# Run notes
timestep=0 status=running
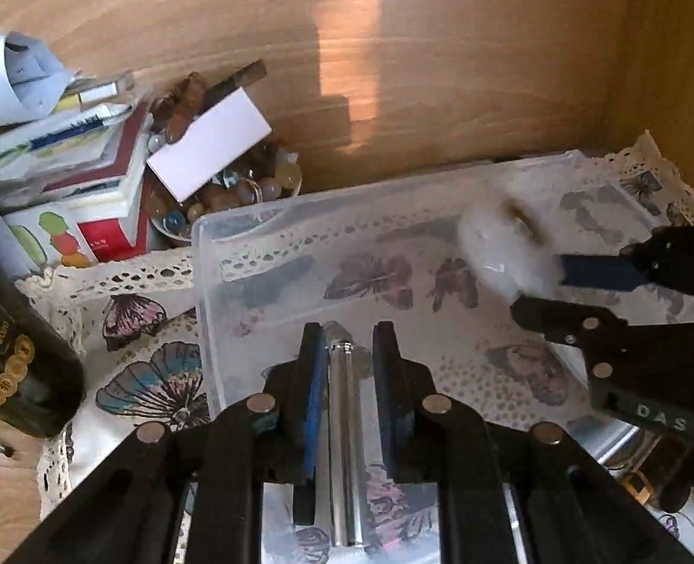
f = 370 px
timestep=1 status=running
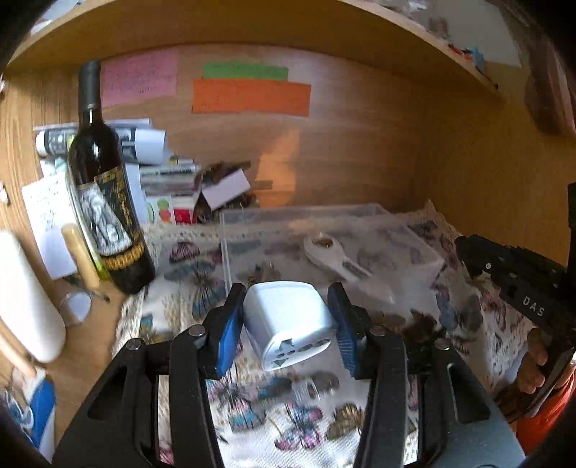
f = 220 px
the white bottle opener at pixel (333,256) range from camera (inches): 11.4
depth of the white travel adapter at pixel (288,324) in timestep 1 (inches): 3.0
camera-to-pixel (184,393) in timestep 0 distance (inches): 6.6
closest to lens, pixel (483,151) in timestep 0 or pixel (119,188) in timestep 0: pixel (119,188) in timestep 0
